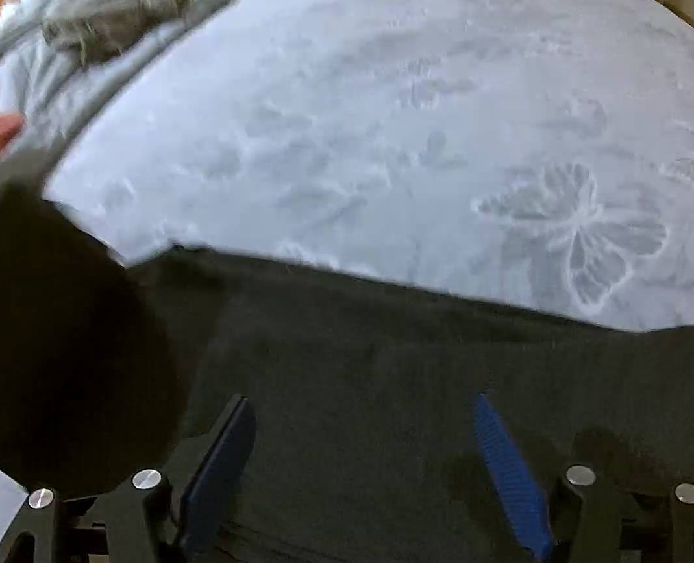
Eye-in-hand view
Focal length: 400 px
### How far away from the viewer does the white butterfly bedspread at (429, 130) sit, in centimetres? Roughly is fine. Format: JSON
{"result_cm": 33}

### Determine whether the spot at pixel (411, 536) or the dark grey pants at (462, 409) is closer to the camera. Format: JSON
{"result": "spot at pixel (411, 536)"}

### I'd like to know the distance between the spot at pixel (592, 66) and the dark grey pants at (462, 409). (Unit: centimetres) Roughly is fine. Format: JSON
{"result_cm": 44}

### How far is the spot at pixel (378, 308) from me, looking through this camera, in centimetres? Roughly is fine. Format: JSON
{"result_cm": 23}

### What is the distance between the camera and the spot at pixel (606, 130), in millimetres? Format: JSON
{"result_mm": 287}

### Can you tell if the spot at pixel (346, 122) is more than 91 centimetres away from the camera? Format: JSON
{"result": false}

